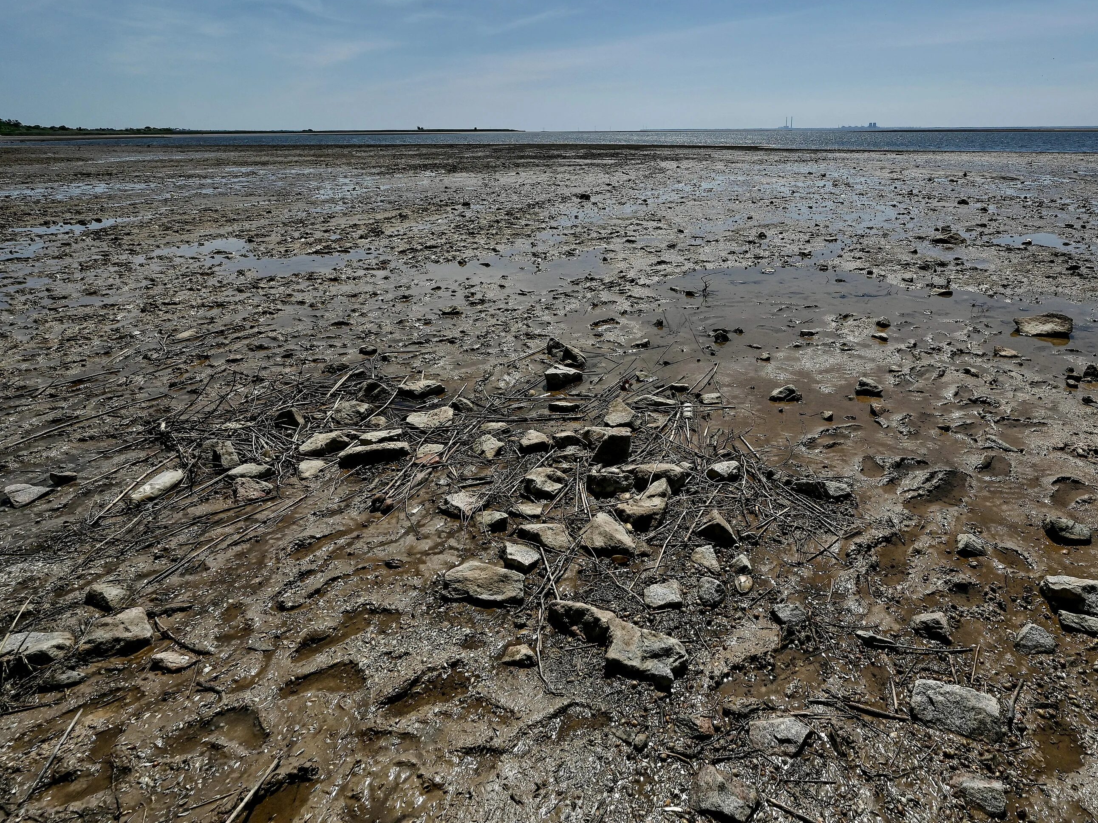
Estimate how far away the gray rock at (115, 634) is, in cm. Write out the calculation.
Edge pixels: (78, 650), (150, 624)
Real span ≈ 37.7 cm
Apparent span = √((150 − 78)² + (650 − 624)²) = 77 px
Focal length ≈ 570 px
Depth = focal length × real span ÷ apparent span = 570 × 37.7 ÷ 77 = 279.1 cm
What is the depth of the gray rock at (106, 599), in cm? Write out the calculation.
Edge pixels: (84, 597), (128, 597)
Real span ≈ 23.9 cm
Apparent span = 128 − 84 = 44 px
Depth = focal length × real span ÷ apparent span = 570 × 23.9 ÷ 44 = 309.6 cm
